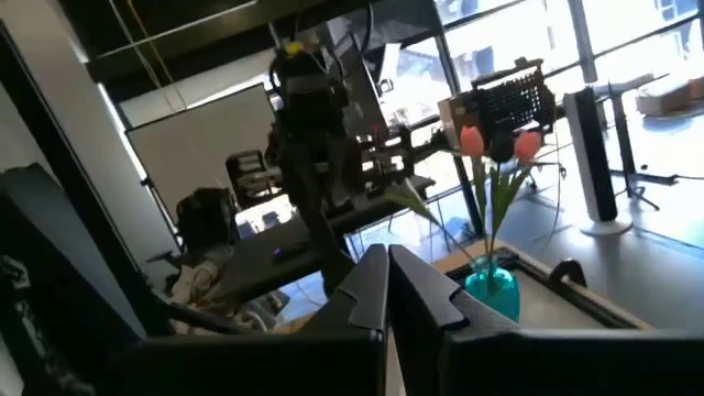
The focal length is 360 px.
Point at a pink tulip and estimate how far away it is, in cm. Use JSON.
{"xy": [470, 136], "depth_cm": 56.0}
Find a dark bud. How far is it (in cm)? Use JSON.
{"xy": [502, 142], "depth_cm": 53.5}
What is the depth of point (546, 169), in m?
3.395
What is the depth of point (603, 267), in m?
1.972
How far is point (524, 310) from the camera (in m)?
0.642
